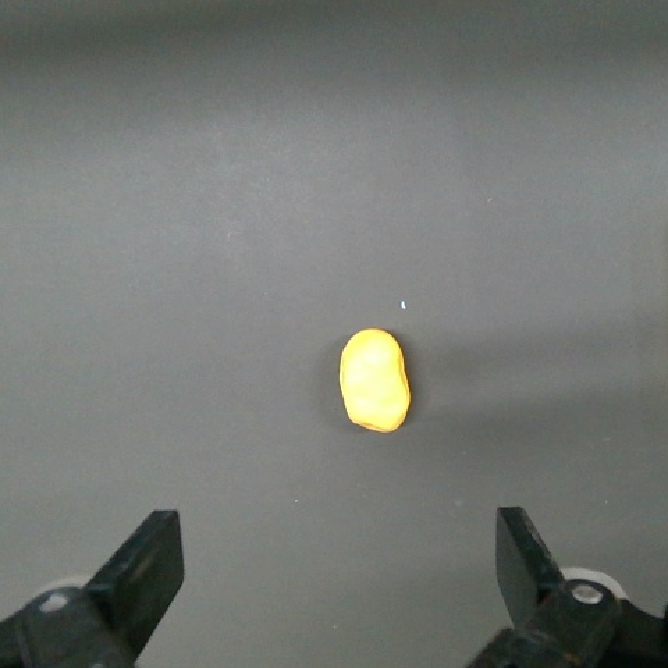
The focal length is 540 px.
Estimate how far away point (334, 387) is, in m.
0.52
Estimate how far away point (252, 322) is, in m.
0.50
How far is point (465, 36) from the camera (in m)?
0.46
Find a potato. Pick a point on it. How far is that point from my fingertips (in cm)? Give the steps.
Where the fingertips would meet: at (340, 543), depth ≈ 16.4 cm
Potato: at (373, 380), depth ≈ 46.0 cm
Forward = object depth - fingertip depth = 46.0 - 16.4 = 29.6 cm
Right of the fingertips ≈ 1.0 cm
Down from the fingertips ≈ -2.8 cm
Distance = √(forward² + right² + down²) = √(29.6² + 1.0² + (-2.8)²) = 29.7 cm
